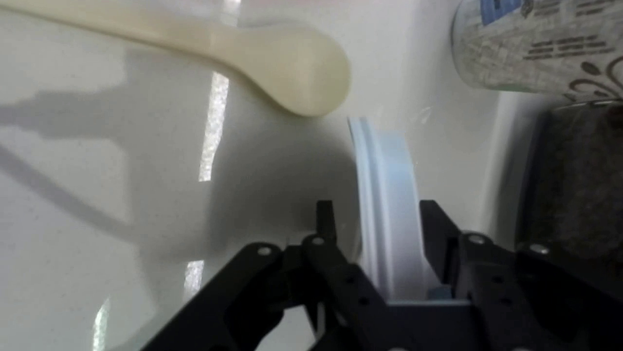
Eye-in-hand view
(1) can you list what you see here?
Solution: there's a cream spoon, a white strip-like object, a patterned container, a dark item at the right and a black gripper, all around a glossy pale surface.
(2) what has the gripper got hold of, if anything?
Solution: a white, strip-like object
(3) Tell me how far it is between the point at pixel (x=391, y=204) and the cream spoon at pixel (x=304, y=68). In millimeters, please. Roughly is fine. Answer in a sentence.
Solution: From the point at pixel (x=391, y=204) to the cream spoon at pixel (x=304, y=68) it is 66 millimetres.
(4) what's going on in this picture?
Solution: a black gripper is holding a white, strip-like object over a shiny pale surface, with a spoon and a couple of containers nearby.
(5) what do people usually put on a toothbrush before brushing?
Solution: toothpaste
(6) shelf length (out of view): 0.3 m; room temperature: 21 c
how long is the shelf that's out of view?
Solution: 0.3 m
